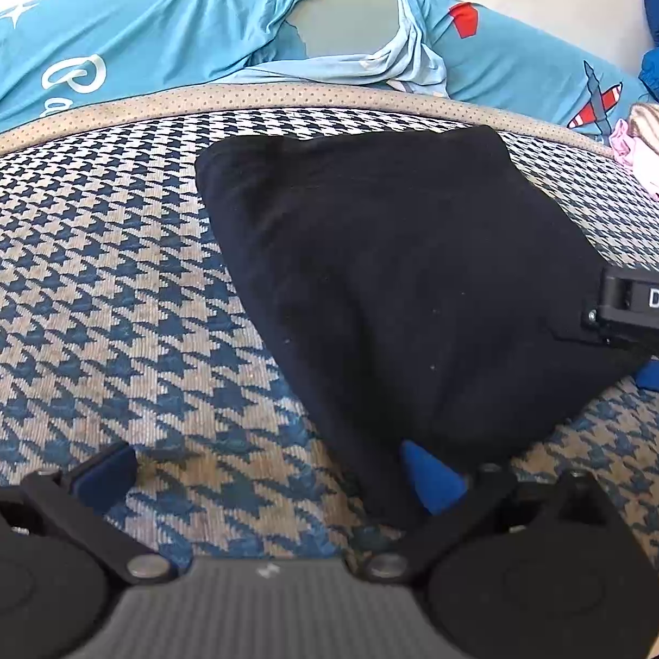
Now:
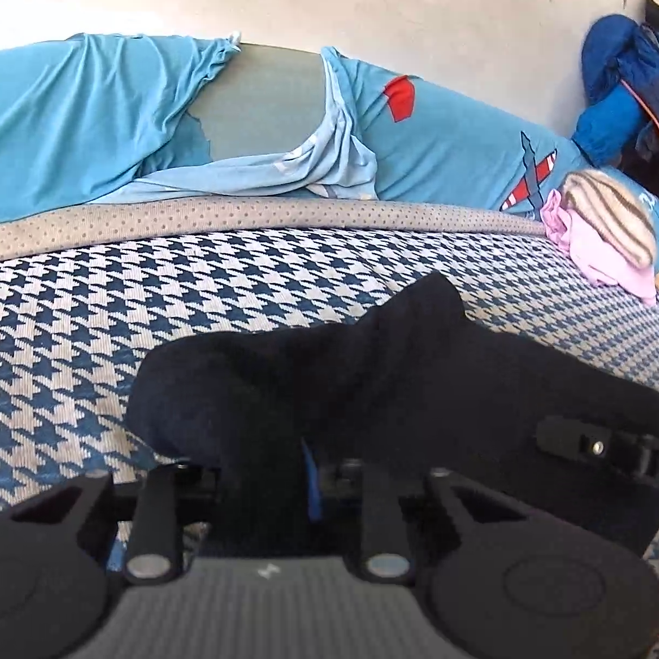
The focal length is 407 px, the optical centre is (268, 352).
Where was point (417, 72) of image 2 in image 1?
[479, 1]
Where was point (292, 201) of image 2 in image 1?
[374, 89]
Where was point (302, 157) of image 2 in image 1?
[381, 58]
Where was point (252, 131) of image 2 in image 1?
[340, 37]
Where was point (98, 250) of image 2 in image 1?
[216, 118]
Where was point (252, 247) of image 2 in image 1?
[341, 116]
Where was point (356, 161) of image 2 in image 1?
[428, 65]
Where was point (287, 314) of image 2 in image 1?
hidden
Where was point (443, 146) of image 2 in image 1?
[508, 63]
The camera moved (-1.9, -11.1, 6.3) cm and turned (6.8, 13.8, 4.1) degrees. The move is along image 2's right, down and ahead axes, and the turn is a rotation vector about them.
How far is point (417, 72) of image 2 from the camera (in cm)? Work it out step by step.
Same point in image 1: (479, 1)
Lens distortion: too large to triangulate
Estimated depth ≈ 44.0 cm
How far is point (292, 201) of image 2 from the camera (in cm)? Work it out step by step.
Same point in image 1: (374, 89)
Lens distortion: too large to triangulate
Estimated depth ≈ 36.0 cm
